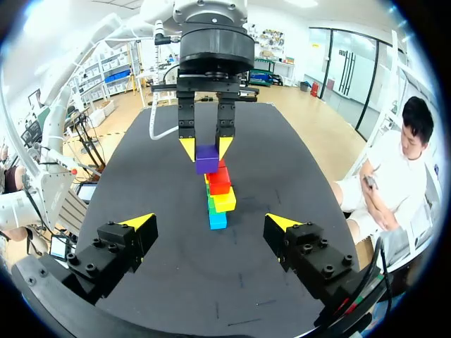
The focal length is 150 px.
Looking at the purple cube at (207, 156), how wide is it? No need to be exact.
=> About 30 millimeters.
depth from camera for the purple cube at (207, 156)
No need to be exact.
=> Somewhere near 199 millimeters.
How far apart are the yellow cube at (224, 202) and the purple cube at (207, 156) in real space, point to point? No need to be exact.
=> 75 millimeters or so.
